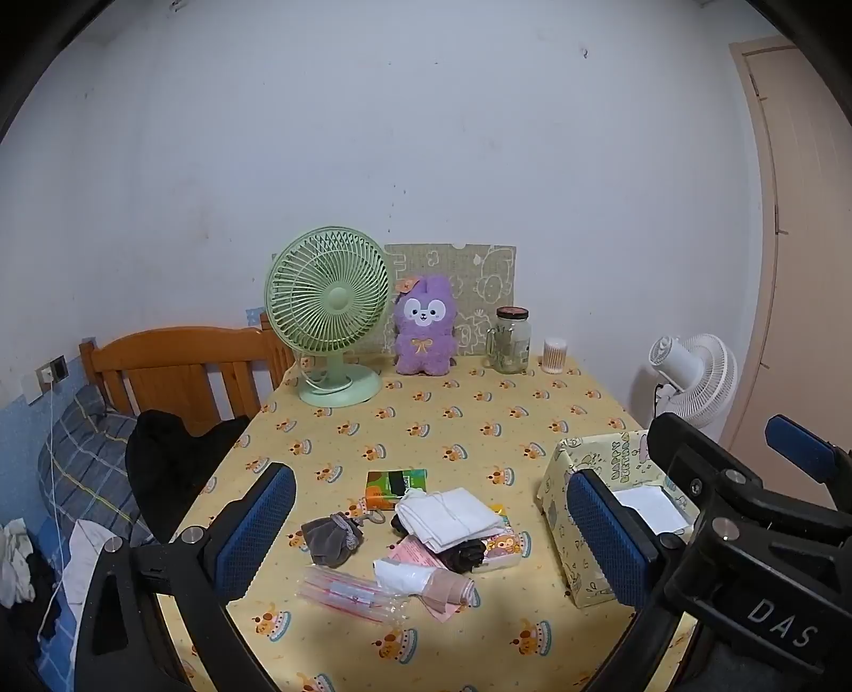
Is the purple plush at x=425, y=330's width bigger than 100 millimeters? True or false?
True.

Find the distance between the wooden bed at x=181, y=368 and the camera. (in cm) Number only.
77.3

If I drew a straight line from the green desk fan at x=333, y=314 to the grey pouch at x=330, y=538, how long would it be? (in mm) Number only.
334

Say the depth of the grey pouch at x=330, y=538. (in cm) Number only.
28.8

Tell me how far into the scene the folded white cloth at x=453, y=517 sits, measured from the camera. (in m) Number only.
0.284

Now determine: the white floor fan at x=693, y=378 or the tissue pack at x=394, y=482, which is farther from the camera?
white floor fan

